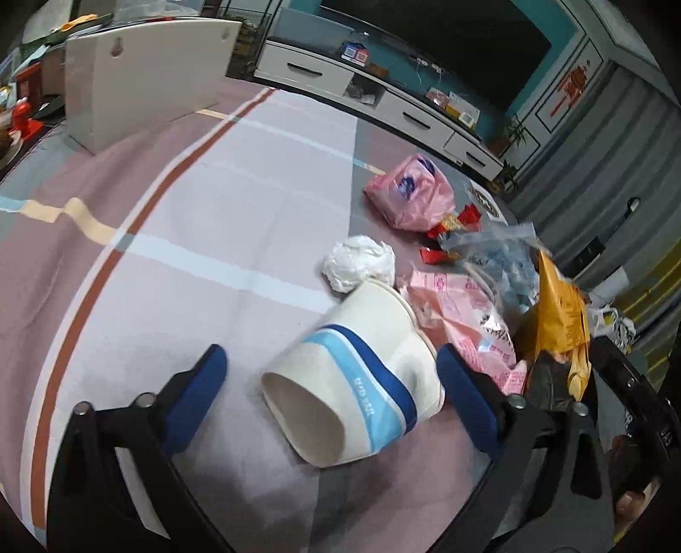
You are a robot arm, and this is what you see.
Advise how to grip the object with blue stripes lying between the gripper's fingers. Squeeze it gently, because its thin paper wall dents easily.
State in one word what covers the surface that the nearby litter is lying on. Tablecloth
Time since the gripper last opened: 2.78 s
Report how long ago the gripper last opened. The gripper last opened 2.78 seconds ago.
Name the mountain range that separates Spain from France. The Pyrenees
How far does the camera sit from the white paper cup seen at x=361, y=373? 4.2 inches
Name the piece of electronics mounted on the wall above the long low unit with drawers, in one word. Television
